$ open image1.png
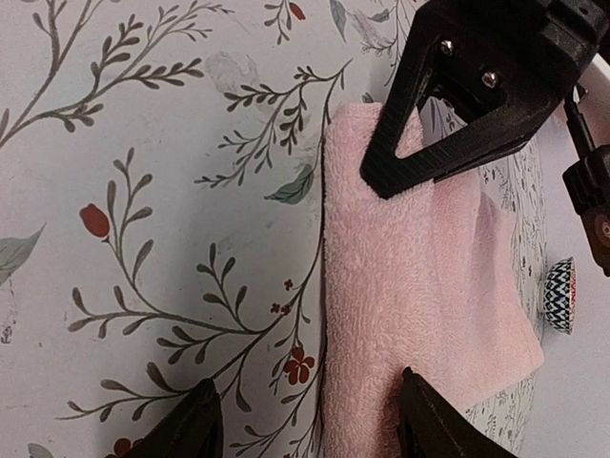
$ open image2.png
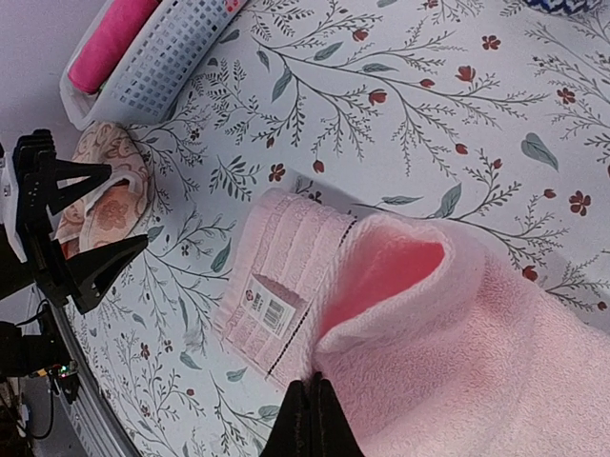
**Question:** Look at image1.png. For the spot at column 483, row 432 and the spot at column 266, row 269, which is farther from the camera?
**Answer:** spot at column 483, row 432

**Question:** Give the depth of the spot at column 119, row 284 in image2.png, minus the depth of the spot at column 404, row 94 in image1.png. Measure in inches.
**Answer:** 9.6

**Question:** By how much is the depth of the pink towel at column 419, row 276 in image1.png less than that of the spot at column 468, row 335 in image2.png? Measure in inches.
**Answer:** 2.1

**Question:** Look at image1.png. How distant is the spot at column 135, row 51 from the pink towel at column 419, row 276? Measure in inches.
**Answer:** 5.2

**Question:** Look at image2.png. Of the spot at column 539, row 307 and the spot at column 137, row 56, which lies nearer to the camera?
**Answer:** spot at column 539, row 307

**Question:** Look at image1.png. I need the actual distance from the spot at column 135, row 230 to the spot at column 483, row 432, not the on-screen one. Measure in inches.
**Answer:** 13.8

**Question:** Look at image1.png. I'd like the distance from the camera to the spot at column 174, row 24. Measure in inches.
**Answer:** 3.9

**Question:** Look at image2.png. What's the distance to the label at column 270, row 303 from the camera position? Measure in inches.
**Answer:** 9.3

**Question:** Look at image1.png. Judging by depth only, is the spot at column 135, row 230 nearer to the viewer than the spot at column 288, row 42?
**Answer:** Yes.

